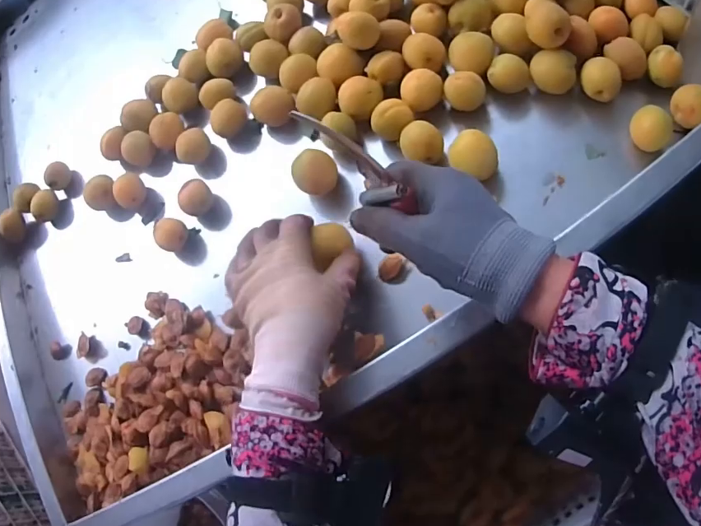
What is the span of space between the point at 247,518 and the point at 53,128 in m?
0.63

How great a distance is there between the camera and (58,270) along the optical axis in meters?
0.57

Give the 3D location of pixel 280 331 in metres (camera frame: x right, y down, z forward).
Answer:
(-0.050, 0.049, 0.357)

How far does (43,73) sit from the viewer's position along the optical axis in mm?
680

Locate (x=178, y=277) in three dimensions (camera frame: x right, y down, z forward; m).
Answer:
(-0.181, 0.016, 0.511)

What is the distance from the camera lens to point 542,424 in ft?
0.85

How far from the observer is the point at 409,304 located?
0.44m

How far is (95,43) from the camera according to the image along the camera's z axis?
661 mm

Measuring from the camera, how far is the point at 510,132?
1.519ft

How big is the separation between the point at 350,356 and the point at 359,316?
0.05 metres

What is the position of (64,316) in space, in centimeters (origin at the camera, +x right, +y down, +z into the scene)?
(-34.9, 7.0, 54.4)

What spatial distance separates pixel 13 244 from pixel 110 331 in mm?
219

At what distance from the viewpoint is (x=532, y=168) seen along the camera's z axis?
0.44 m

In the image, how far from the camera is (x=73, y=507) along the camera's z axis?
44.7cm

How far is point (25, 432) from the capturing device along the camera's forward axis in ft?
1.49
